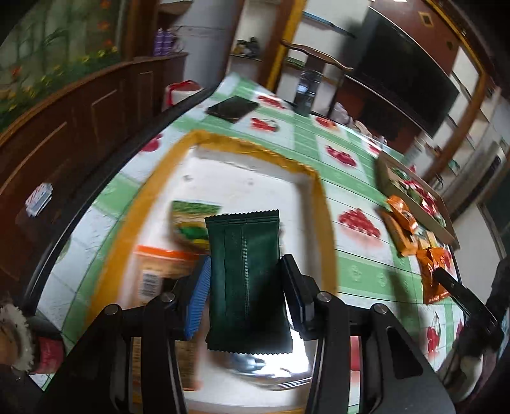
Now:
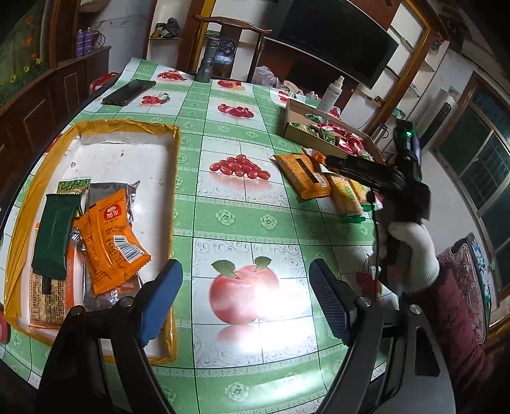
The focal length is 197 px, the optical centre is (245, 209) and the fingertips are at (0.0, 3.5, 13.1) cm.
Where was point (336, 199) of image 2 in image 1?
[420, 258]
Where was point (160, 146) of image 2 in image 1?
[290, 184]
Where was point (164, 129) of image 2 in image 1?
[301, 168]
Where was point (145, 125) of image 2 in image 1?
[282, 158]
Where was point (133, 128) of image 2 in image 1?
[265, 157]
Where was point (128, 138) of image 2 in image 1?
[256, 165]
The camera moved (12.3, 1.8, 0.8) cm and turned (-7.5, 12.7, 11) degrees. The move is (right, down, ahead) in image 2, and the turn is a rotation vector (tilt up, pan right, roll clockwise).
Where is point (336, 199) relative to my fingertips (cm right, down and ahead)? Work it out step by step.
In image 1: (420, 258)
Lens distortion: too large to triangulate
Depth ≈ 32.2 cm
Right of the camera ≈ 16.1 cm
Down from the camera ≈ -1.7 cm
Offset = (right, down, depth) − fingertips = (16.1, -1.7, 32.2) − (0.0, 3.5, 13.1) = (16.1, -5.2, 19.1) cm
Would the fingertips close on that exact spot? no
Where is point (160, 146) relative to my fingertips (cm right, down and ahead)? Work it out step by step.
In image 1: (290, 184)
Lens distortion: too large to triangulate
Depth ≈ 27.0 cm
Right of the camera ≈ -13.1 cm
Down from the camera ≈ -9.6 cm
Offset = (right, down, depth) − fingertips = (-13.1, -9.6, 27.0) − (0.0, 3.5, 13.1) = (-13.1, -13.1, 13.9) cm
Would the fingertips close on that exact spot? no
